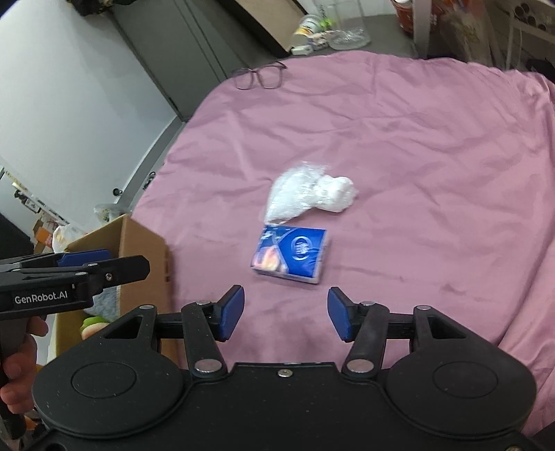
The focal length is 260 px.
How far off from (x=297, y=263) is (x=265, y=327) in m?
0.073

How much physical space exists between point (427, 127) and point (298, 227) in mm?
229

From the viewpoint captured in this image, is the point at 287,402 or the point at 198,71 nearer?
the point at 287,402

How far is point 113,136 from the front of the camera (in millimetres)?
1129

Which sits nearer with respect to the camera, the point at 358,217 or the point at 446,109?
the point at 358,217

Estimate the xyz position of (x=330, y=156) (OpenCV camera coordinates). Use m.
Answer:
(0.060, -0.095, 0.329)

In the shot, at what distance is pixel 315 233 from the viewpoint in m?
0.256

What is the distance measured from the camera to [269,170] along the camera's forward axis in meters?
0.356

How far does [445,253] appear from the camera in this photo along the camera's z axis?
0.693 ft

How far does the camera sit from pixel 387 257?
0.767 ft

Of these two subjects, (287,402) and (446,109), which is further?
(446,109)

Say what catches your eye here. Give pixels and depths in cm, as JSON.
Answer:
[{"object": "blue tissue pack", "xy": [290, 254], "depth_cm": 25.5}, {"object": "cardboard box", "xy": [138, 243], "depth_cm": 27.4}]

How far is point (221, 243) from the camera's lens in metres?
0.322

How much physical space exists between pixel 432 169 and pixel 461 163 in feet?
0.136

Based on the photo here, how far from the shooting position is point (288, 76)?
1.510 feet

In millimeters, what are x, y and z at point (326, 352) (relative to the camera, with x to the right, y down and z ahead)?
(38, 111, 213)

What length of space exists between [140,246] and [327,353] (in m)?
0.239

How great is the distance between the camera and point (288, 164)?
34.8 cm
